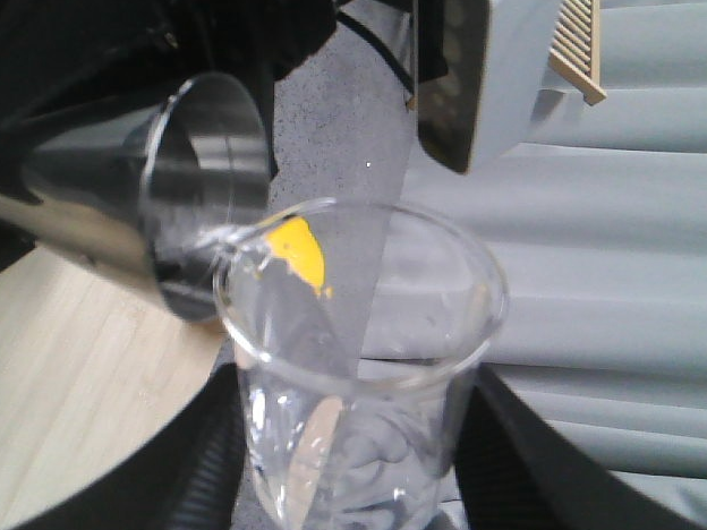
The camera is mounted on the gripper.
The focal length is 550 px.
Input: How much distance separates the camera from the spot at <425, 180> (cm)? Answer in JSON.
Output: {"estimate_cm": 82.8}
Input: How much distance separates the camera from the spot at <393, 435> (cm)? Answer in JSON.
Output: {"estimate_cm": 8.9}
Input: How much distance separates the camera from the spot at <412, 452> (cm)? Answer in JSON.
Output: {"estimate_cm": 9.4}
